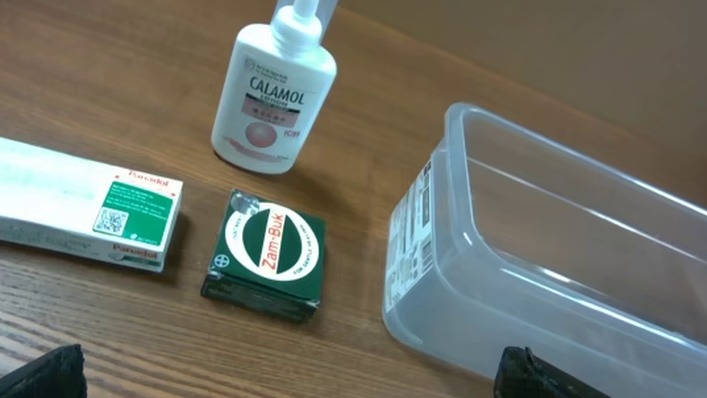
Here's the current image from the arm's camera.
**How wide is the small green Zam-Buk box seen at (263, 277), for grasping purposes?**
about 0.060 meters

